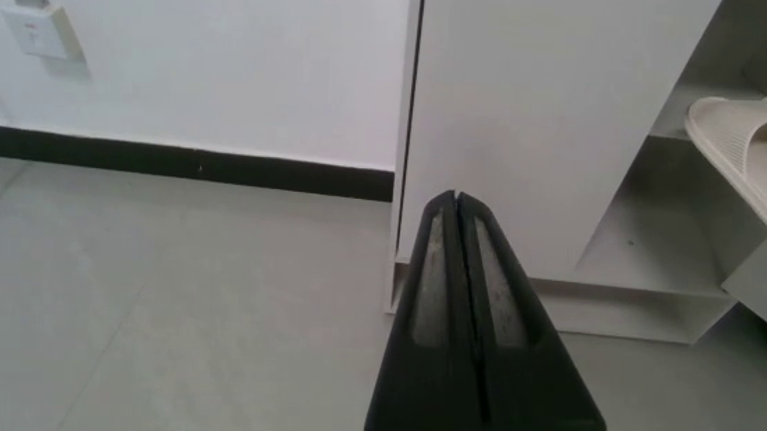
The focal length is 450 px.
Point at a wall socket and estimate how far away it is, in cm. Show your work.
Position in the image: (42, 31)
Edges: (40, 9), (40, 54)
Size in the image = 54 - 9 = 45 px
Real size ~ 5.9 cm
Depth = focal length * real size / size in the image = 450 * 5.9 / 45 = 59.0 cm
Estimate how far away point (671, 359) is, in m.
0.625
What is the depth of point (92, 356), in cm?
53.5
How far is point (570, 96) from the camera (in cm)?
37.7
